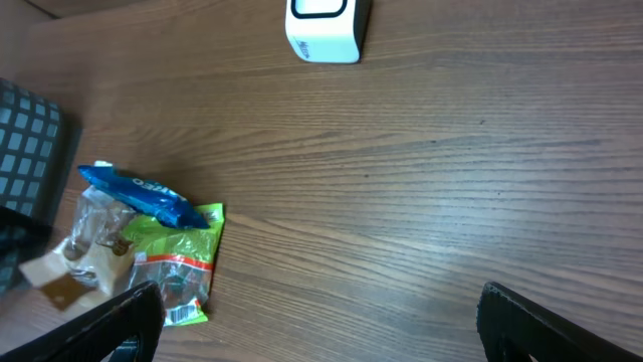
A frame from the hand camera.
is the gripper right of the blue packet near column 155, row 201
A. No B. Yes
B.

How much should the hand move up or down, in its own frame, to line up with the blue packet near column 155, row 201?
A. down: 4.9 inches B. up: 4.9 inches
A.

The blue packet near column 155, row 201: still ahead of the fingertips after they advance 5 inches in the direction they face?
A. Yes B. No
A.

